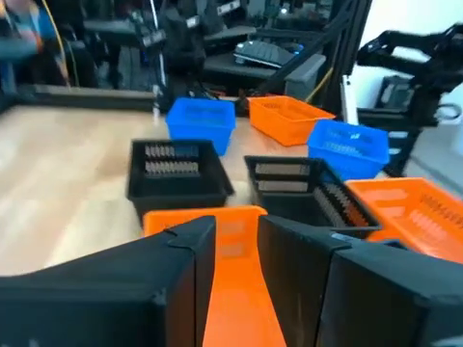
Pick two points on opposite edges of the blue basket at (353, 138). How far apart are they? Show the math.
Actual size ≈ 13.4 cm
Edges: (308, 144), (389, 159)
Size in pixels = √((389 - 308)² + (159 - 144)²) = 82 px
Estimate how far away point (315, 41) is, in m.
0.72
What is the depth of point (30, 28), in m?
2.07
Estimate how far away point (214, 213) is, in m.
0.30
